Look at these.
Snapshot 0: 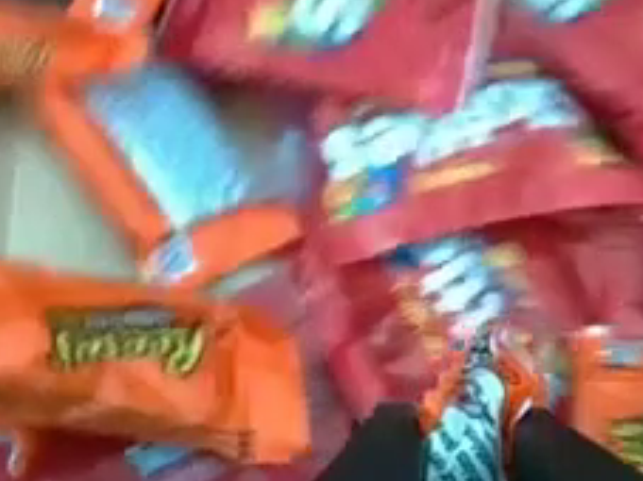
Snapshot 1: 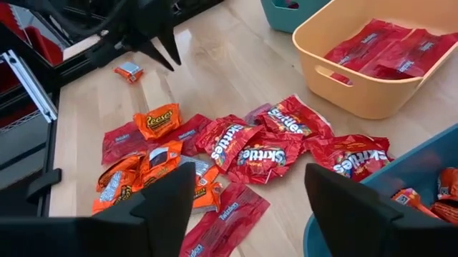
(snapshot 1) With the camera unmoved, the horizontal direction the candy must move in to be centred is right.
